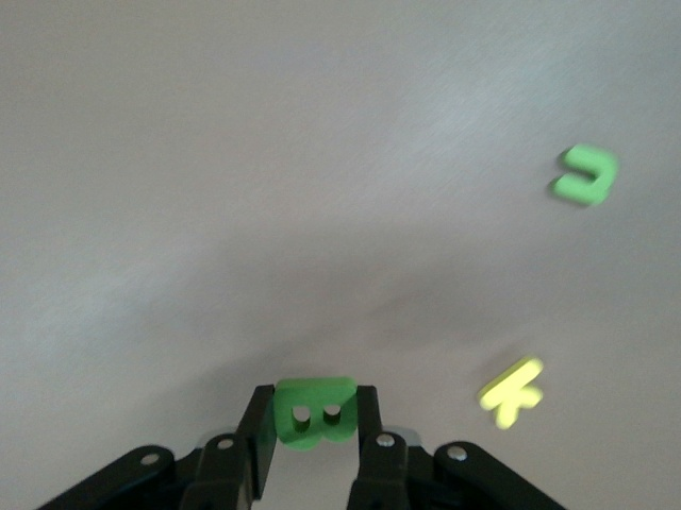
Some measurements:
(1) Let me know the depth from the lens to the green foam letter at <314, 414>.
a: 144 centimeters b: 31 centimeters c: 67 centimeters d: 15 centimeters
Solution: d
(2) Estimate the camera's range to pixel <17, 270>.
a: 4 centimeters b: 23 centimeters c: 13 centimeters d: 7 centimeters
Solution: b
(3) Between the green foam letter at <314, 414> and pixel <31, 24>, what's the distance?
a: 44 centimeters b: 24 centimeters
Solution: b
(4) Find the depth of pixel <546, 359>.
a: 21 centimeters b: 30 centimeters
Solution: a
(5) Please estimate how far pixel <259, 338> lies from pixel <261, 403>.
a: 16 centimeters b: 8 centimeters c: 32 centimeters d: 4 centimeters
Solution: b
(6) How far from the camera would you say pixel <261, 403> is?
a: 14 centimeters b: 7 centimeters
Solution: a
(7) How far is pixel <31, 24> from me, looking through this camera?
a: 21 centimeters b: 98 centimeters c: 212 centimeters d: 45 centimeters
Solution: a
